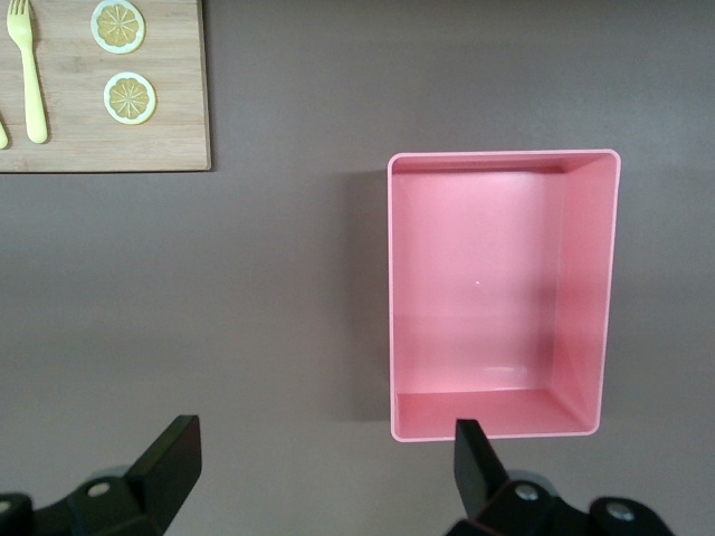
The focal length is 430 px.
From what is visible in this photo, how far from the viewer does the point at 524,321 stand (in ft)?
1.874

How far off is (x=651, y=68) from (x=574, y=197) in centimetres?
18.1

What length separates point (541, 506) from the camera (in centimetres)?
9.9

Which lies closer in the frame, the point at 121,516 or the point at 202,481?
the point at 121,516

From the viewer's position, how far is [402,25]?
0.506m

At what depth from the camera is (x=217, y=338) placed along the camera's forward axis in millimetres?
570

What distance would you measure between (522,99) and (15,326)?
2.327 ft

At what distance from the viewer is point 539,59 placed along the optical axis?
0.515 m

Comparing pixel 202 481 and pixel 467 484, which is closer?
pixel 467 484

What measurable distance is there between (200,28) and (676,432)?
82.0 cm

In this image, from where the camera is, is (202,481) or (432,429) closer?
(432,429)

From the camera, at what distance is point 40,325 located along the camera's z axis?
56.2cm

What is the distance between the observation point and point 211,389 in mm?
582

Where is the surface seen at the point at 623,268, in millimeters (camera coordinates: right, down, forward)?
(345, -2, 562)

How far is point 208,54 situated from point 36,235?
314mm

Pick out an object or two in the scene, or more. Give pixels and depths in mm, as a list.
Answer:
- empty bin (503, 166): 530 mm

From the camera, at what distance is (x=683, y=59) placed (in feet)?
1.697

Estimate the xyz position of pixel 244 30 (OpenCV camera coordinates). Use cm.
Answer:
(-13.6, -28.1, 50.4)
